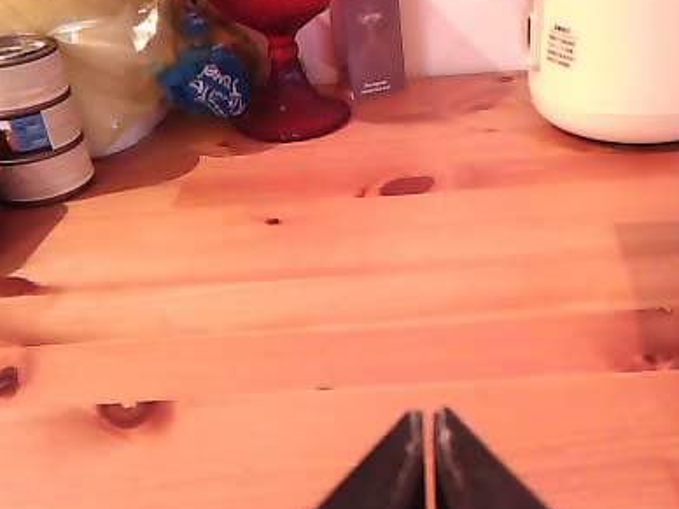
- Would you say the surface at column 359, row 499 is behind the surface at column 476, row 427, depth-wise, from the camera's view? Yes or no?
- no
- How far from the camera would you say the surface at column 233, row 44 is (millimetres)?
- approx. 627 mm
- How much farther into the scene does the surface at column 650, row 151 lie than the surface at column 412, row 471 (millimetres)?
- approx. 404 mm
